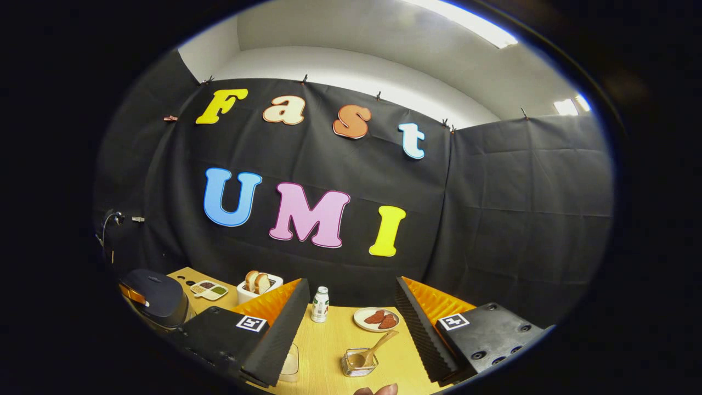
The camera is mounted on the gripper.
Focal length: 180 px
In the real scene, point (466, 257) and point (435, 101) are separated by 143.4cm, point to point.
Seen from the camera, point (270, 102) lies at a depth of 80.1cm.
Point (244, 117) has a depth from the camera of 74.0cm.
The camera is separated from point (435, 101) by 120.3cm.
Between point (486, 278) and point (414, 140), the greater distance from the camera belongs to point (414, 140).
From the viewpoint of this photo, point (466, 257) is 78.3cm away.
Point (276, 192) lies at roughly 80.1cm from the camera.
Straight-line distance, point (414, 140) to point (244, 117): 104.3cm.
